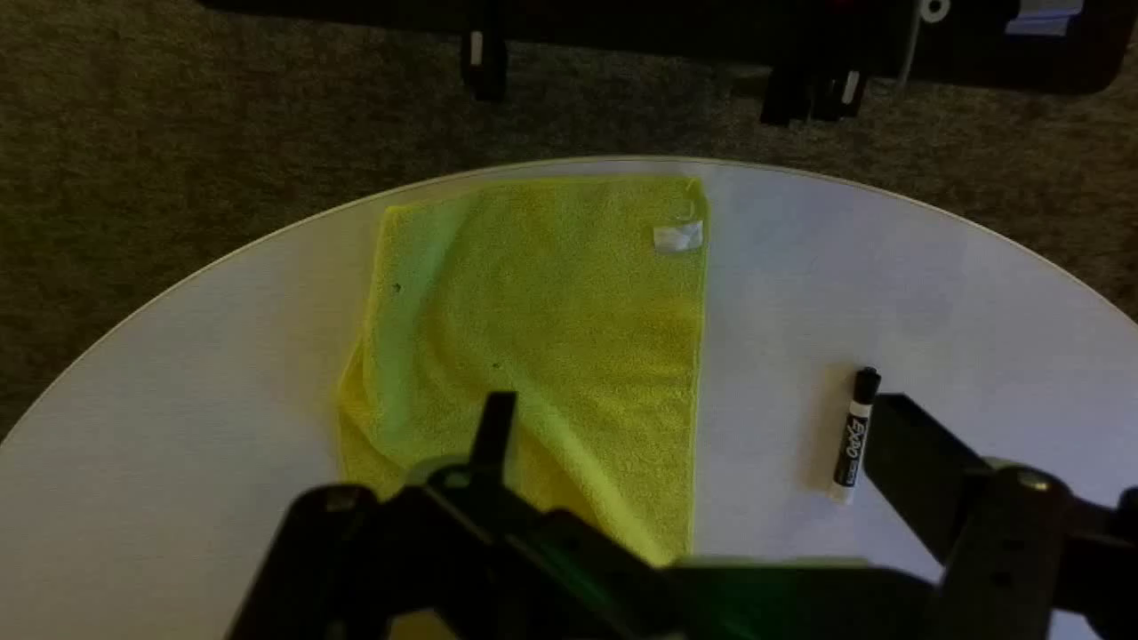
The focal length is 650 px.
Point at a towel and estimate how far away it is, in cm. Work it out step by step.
Position in the image: (535, 300)
Opposite edges: (354, 353), (697, 371)
Apparent size = sqrt((697 - 354)^2 + (371 - 353)^2) = 343 px
Physical size: about 27.1 cm
Distance = focal length * physical size / apparent size = 650 * 27.1 / 343 = 51.4 cm
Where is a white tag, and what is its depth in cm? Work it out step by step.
Position in the image: (677, 238)
Opposite edges: (654, 241), (702, 234)
Apparent size = sqrt((702 - 654)^2 + (241 - 234)^2) = 49 px
Physical size: about 3.5 cm
Distance = focal length * physical size / apparent size = 650 * 3.5 / 49 = 46.4 cm
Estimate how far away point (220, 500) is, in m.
0.553
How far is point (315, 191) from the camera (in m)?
1.235
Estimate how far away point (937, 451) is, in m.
0.130
